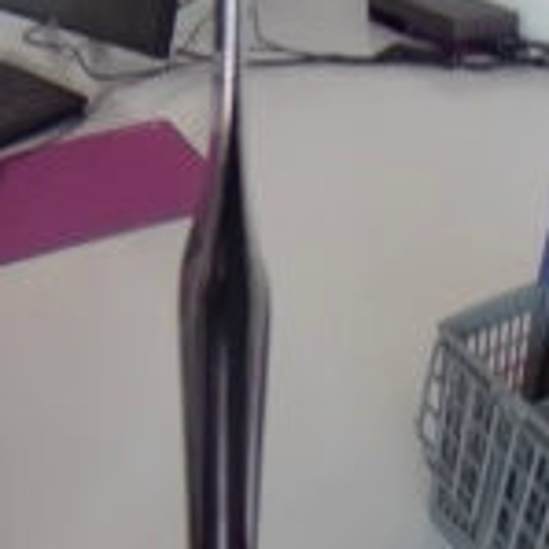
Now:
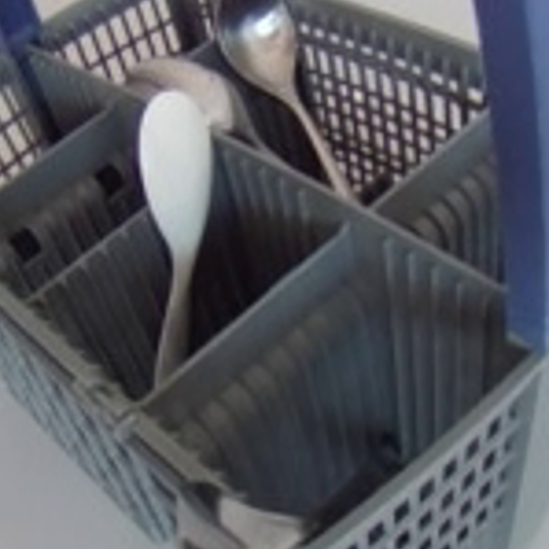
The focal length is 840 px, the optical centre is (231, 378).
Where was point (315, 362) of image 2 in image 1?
out of view
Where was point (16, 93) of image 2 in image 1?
[538, 317]
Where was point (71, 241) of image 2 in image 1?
out of view
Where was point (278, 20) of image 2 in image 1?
out of view
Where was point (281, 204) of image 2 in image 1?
out of view
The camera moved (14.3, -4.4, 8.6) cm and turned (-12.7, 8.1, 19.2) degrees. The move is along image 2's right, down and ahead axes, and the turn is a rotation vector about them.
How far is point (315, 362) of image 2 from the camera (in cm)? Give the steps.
In image 1: out of view, so can't triangulate
Depth ≈ 21.2 cm
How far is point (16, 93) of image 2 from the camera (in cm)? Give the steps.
In image 1: (538, 317)
Lens distortion: too large to triangulate
Depth ≈ 29.3 cm
